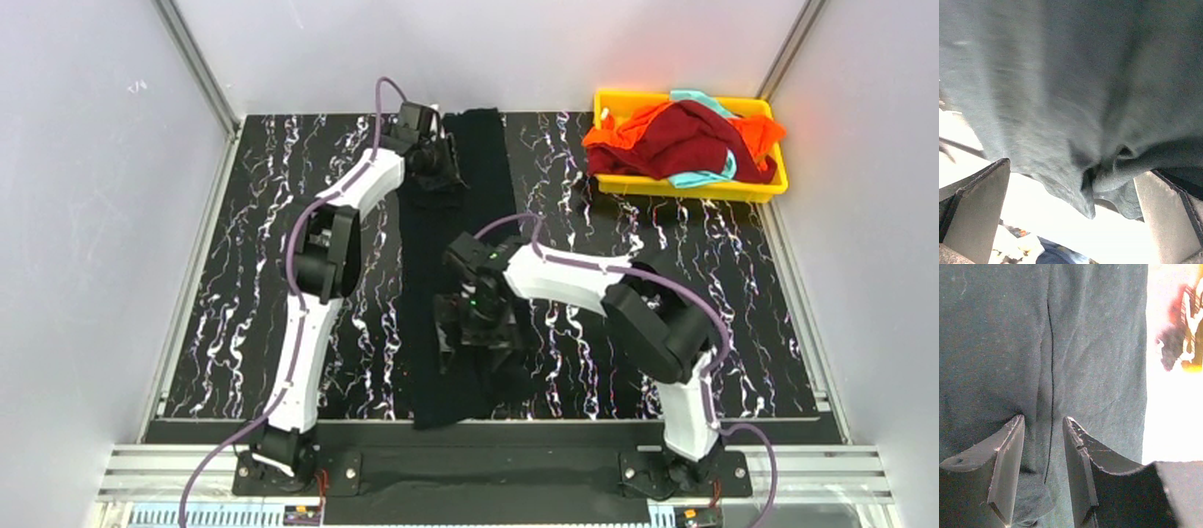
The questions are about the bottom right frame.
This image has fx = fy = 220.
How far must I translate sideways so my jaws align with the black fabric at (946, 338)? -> 5 centimetres to the left.
